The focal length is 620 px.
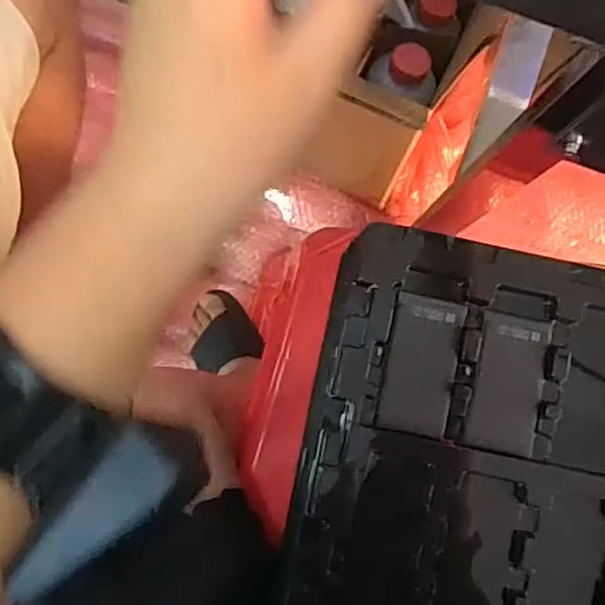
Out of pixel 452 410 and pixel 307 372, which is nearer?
pixel 452 410

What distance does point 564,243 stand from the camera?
39.97 inches

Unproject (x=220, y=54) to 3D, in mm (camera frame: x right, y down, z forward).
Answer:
(-21, -64, 161)

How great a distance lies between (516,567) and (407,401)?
12.3cm

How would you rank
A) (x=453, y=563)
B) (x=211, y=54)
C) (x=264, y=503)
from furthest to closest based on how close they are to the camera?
(x=264, y=503)
(x=453, y=563)
(x=211, y=54)

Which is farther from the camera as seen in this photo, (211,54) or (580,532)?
(580,532)

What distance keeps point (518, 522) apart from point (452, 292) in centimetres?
15.0

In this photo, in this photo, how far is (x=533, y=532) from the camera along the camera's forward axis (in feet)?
1.275

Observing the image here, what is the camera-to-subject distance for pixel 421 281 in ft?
1.288

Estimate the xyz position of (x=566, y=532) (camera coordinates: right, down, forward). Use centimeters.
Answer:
(16.8, 14.6, 39.1)

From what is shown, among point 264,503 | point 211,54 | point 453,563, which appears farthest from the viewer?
point 264,503

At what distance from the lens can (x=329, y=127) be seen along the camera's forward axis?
36.93 inches

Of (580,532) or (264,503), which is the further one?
(264,503)

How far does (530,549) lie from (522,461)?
2.13 inches

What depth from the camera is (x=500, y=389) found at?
0.393 m

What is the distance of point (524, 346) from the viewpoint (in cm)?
39.6

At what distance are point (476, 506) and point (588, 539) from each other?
7.7 centimetres

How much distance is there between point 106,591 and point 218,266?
2.184 feet

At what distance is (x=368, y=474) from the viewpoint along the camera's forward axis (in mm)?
381

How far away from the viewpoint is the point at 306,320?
0.500m

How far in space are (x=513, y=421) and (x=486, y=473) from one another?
0.037 m

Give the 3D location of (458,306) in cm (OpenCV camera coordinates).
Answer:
(10.0, 0.3, 39.5)

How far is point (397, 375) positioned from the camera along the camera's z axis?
38.7cm
